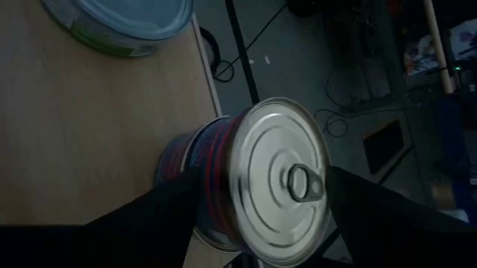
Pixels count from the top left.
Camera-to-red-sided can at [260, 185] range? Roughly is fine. About 11 centimeters.
